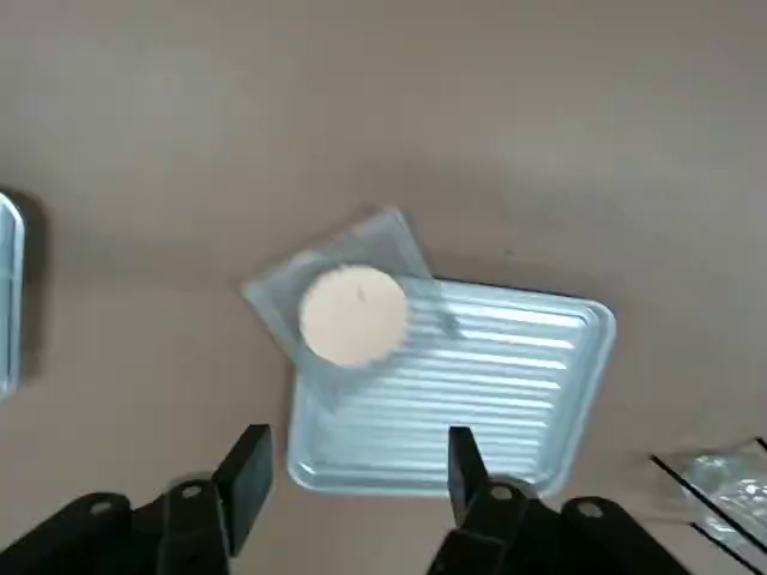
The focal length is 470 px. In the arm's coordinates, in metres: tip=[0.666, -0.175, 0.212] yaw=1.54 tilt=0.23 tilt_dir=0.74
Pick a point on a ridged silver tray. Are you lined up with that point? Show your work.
Ridged silver tray: pixel (479, 406)
Going straight down, the gripper lands at: (335, 287)
Error right in the image ≈ 0.123 m
Error up in the image ≈ -0.119 m
Image right, in the arm's axes = (cos(yaw), sin(yaw)) = (cos(1.54), sin(1.54)) = (0.031, 1.000)
Image up, in the arm's axes = (-sin(yaw), cos(yaw)) = (-1.000, 0.031)
Move = error right × image right + error up × image up = 0.123 × (0.031, 1.000) + (-0.119) × (-1.000, 0.031) = (0.123, 0.119) m
New position = tip + move = (0.666, -0.175) + (0.123, 0.119) = (0.789, -0.056) m
Distance to move = √(0.123² + 0.119²) = 0.171 m
Lined up (within 0.02 m)? 0.171 ≥ 0.02, so no
